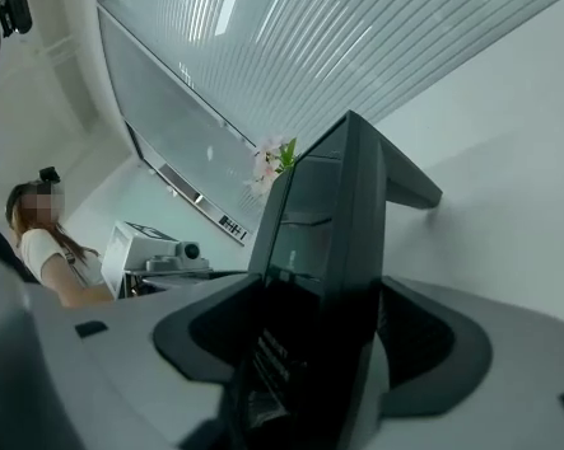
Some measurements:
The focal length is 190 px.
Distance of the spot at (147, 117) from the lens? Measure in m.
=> 1.051
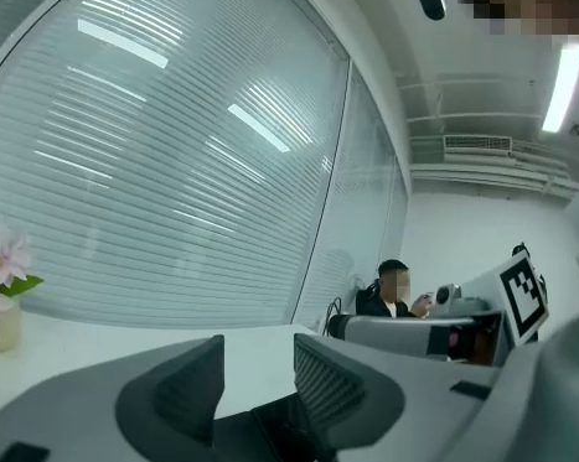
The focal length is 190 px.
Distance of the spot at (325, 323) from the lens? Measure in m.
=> 0.807
